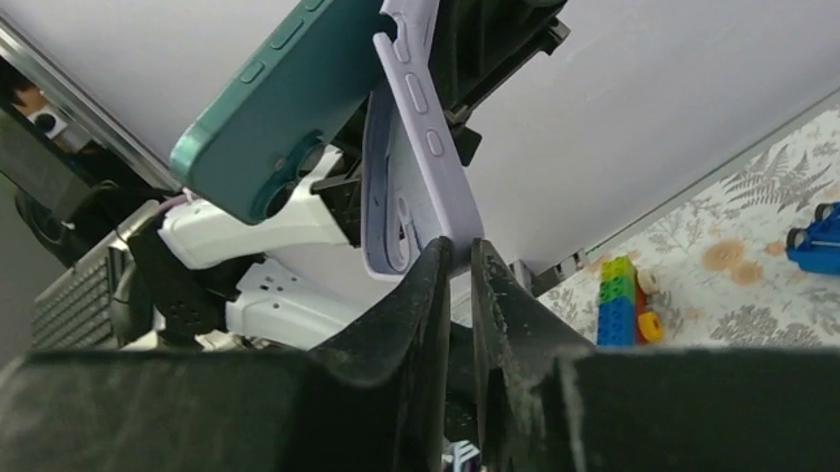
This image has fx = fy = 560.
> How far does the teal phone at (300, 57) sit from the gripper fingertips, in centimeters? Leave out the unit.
7.3
